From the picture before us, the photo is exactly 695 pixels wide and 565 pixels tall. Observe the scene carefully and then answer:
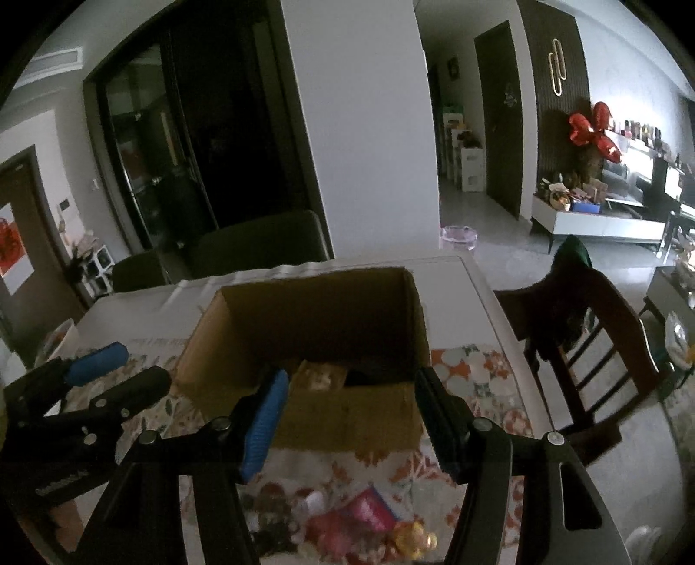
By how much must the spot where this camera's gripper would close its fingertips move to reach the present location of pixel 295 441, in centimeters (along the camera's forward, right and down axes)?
(12.7, -6.2, 11.7)

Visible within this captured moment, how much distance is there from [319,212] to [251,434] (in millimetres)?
1362

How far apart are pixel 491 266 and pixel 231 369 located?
186.3 cm

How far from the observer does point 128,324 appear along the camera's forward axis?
58.2cm

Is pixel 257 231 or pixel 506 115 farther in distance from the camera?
pixel 506 115

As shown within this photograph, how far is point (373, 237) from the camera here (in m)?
1.418

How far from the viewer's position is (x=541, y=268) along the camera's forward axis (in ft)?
5.276

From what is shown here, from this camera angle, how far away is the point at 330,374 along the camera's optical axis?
32.9 cm

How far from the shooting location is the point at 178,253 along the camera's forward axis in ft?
5.382

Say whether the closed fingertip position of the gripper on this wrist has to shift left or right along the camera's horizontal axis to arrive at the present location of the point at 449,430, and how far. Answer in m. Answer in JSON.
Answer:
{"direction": "right", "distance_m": 0.030}

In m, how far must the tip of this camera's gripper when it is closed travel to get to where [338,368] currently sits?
0.212

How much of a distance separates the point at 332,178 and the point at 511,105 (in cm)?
215.2

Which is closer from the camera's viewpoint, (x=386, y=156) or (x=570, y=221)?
(x=386, y=156)

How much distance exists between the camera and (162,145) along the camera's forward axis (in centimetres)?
117.1

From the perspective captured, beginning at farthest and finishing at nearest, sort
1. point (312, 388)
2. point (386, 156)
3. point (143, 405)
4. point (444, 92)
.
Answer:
1. point (444, 92)
2. point (386, 156)
3. point (312, 388)
4. point (143, 405)

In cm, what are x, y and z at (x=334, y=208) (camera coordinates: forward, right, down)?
(131.8, -9.0, -46.6)

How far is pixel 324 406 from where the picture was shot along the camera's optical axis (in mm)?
190

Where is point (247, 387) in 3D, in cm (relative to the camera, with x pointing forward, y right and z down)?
(34.0, -14.6, 12.2)

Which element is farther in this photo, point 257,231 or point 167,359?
point 257,231

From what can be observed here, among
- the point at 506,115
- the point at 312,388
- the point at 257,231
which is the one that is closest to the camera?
the point at 312,388

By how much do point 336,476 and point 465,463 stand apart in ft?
0.817

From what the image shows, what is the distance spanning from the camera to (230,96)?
108.1 centimetres

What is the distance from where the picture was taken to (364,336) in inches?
13.46

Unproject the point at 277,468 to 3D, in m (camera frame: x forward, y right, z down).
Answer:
(0.267, -0.089, 0.203)

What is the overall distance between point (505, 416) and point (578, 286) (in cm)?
32.6

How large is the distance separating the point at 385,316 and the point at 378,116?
1.109 meters

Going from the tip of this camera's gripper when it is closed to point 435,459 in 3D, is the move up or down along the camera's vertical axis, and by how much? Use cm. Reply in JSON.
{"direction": "down", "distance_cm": 14.2}
